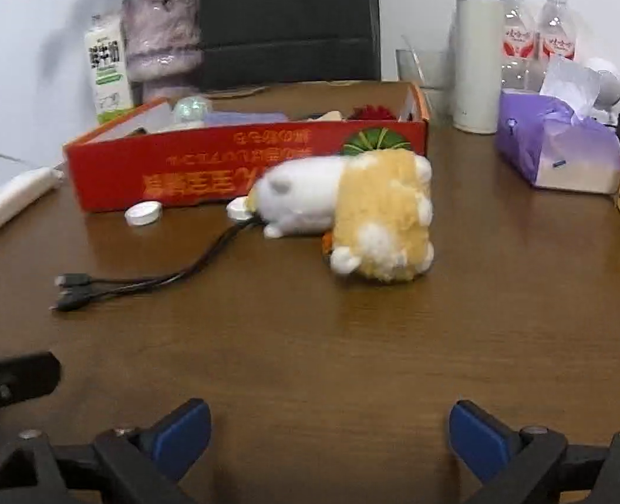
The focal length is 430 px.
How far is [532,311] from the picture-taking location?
0.220 metres

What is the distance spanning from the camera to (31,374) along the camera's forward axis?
0.491ft

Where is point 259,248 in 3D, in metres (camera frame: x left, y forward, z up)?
(0.035, 0.300, 0.003)

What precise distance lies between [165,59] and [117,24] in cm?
13.6

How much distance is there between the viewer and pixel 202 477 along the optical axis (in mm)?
149

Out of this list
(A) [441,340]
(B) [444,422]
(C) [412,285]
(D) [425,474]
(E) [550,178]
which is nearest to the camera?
(D) [425,474]

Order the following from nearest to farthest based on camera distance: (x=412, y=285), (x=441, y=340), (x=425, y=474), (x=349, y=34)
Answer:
(x=425, y=474) < (x=441, y=340) < (x=412, y=285) < (x=349, y=34)

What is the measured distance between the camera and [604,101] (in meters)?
0.521

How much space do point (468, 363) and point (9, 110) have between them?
44.05 inches

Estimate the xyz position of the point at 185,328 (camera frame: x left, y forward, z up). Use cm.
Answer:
(6.8, 23.0, -4.0)

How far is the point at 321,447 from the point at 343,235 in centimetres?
11.8

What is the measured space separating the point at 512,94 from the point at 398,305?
1.115ft

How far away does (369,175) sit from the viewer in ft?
0.852

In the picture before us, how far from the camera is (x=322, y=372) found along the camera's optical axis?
0.195m

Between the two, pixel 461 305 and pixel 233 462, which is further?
pixel 461 305

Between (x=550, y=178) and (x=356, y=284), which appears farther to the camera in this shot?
(x=550, y=178)

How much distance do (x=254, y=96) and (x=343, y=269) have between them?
1.231ft

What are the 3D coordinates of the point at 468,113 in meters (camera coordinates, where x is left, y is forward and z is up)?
(-0.207, 0.535, 0.188)

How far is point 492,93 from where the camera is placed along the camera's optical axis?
51.2cm

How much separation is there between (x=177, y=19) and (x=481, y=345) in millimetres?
623

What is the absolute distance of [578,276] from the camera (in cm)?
24.6

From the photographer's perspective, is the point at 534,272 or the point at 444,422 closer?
the point at 444,422

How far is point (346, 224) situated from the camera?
0.796 feet
